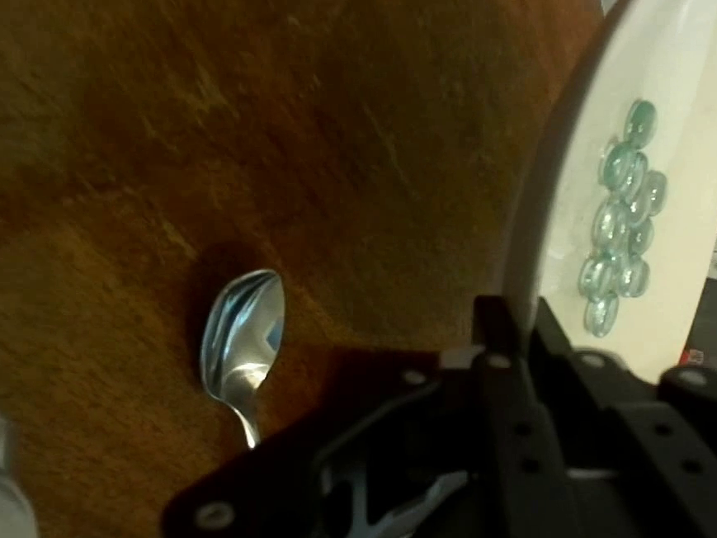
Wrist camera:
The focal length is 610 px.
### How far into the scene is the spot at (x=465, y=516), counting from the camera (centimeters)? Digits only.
8.6

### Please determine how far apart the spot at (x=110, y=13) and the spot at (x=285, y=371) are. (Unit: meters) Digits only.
0.159

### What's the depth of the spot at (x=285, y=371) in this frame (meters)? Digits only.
0.280

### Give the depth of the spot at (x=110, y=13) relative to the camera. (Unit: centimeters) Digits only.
19.3

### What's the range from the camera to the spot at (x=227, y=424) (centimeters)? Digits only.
26.3

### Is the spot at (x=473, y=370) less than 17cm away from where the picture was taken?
Yep

